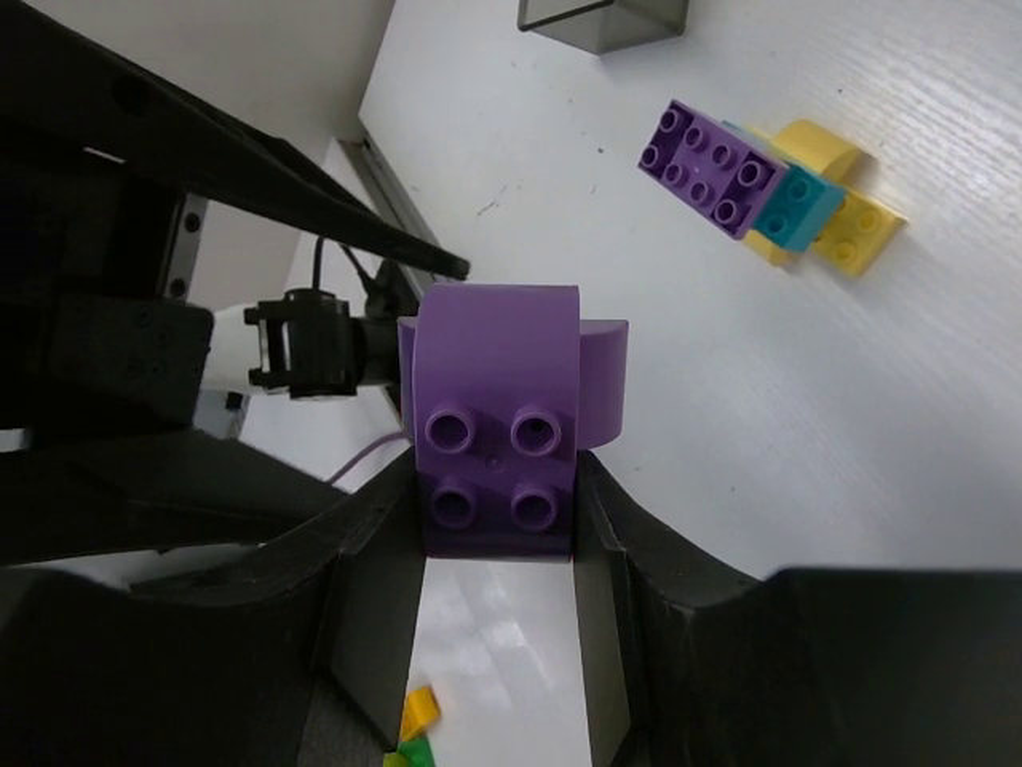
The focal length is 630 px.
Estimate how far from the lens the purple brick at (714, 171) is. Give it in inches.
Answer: It's 9.8 in away.
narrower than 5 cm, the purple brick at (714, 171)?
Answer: Yep
